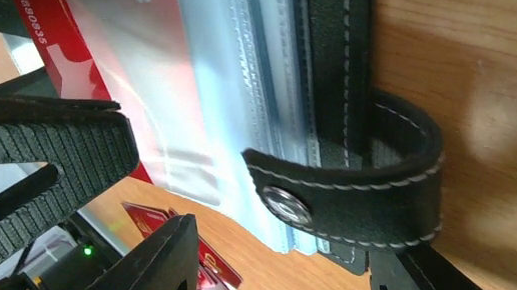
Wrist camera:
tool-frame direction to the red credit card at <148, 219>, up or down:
Down
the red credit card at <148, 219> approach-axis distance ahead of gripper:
11.8 cm
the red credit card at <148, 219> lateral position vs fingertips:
Left by 8.6 cm
